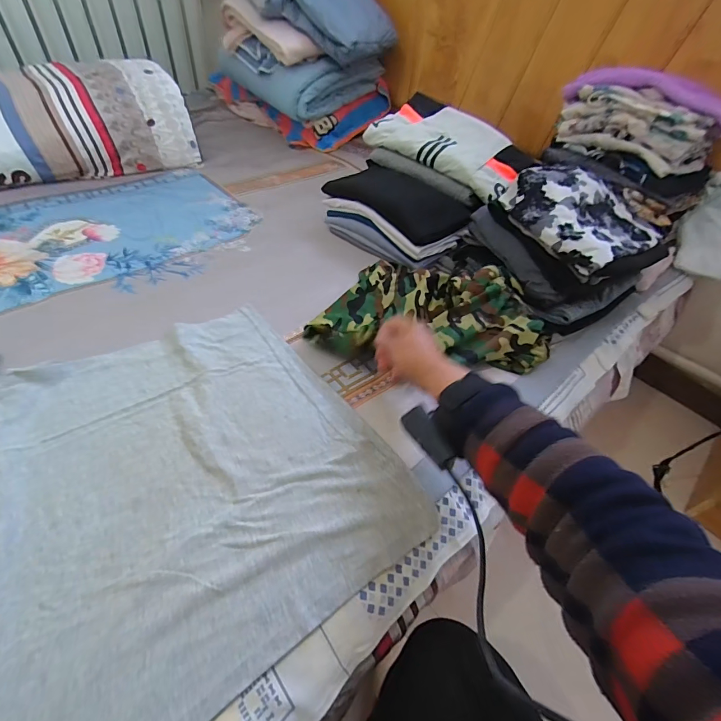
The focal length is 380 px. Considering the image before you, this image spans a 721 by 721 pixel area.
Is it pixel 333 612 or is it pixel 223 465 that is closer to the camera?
pixel 333 612

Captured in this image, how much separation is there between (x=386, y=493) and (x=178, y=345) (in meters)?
0.380

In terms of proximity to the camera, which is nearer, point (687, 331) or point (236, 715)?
point (236, 715)

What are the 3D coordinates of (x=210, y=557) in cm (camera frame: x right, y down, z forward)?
(-15.4, 20.2, 39.0)

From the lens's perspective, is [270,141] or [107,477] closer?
[107,477]

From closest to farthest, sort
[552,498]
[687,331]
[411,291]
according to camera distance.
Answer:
[552,498] < [411,291] < [687,331]

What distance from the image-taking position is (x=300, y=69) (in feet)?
3.719

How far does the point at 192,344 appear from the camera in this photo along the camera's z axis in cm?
57.8

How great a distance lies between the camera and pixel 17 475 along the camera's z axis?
428 mm

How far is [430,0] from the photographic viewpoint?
1.071 metres

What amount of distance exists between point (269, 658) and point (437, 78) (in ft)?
4.782

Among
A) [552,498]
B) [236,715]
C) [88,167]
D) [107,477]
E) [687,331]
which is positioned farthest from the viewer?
[687,331]

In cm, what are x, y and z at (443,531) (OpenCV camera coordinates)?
(9.9, 20.6, 45.6)

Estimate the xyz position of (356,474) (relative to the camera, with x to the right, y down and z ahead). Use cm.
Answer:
(-0.4, 13.7, 45.7)

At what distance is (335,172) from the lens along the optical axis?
106.6 centimetres

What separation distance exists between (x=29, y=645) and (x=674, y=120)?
46.52 inches

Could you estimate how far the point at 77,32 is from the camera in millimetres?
1321

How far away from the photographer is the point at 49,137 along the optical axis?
89.4 cm

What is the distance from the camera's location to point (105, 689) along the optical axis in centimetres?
31.9

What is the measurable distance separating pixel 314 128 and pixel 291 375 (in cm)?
101.0

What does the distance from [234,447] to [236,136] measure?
116.8cm

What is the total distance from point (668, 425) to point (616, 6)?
1091 millimetres

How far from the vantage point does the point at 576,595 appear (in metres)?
0.242
